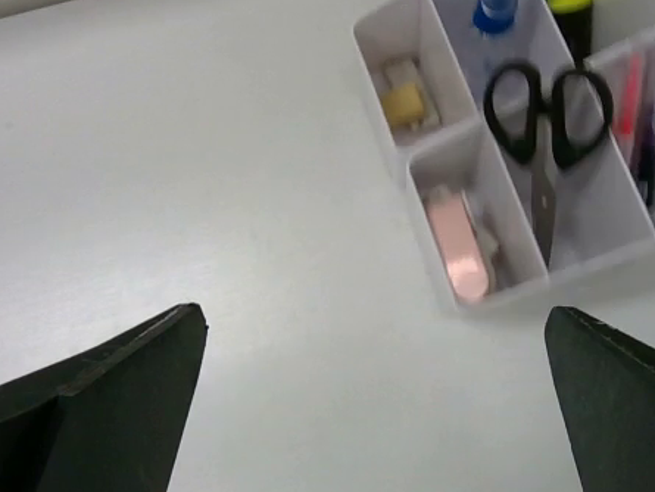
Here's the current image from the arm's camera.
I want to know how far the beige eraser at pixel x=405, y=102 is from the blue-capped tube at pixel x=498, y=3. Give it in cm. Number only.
8.9
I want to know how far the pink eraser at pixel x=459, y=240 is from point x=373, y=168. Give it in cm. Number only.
10.6
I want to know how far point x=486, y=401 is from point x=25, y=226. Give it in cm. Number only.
33.5
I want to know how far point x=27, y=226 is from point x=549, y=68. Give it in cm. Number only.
35.7
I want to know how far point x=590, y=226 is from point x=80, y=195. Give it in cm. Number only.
33.8
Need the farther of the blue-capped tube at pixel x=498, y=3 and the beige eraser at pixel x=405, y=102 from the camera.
beige eraser
